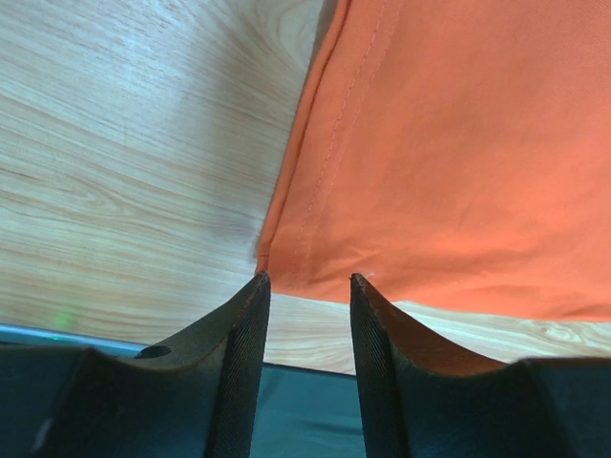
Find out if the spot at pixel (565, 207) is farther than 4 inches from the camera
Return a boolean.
true
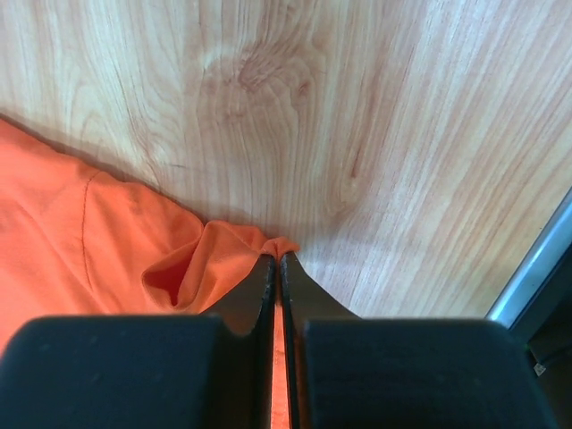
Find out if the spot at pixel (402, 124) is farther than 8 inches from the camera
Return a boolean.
false
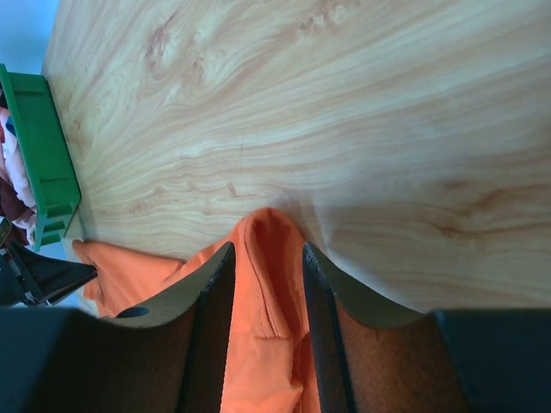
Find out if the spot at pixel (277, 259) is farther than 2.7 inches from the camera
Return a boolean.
true
